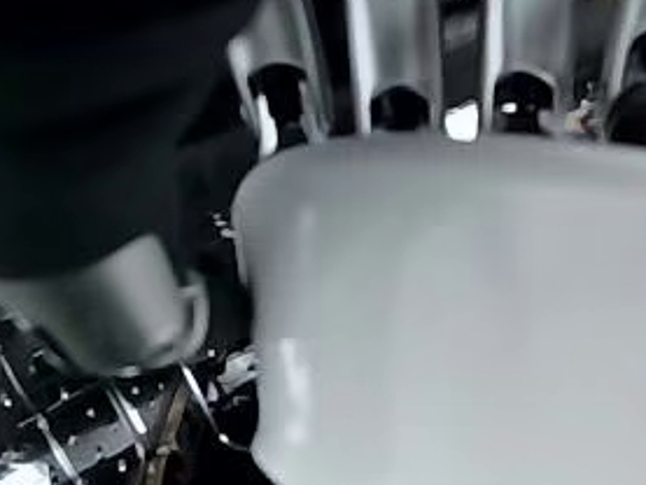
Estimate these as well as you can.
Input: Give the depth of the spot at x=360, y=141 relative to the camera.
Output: around 0.103 metres
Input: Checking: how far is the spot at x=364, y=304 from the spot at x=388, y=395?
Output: around 0.014 metres
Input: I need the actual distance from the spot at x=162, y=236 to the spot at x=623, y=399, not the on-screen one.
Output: around 0.058 metres
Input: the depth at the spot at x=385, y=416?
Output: around 0.108 metres
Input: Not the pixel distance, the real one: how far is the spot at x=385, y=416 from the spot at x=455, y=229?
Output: around 0.031 metres
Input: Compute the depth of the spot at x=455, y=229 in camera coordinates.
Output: around 0.094 metres
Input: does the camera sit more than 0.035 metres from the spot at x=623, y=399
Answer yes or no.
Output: yes
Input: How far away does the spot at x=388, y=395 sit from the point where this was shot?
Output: around 0.107 metres
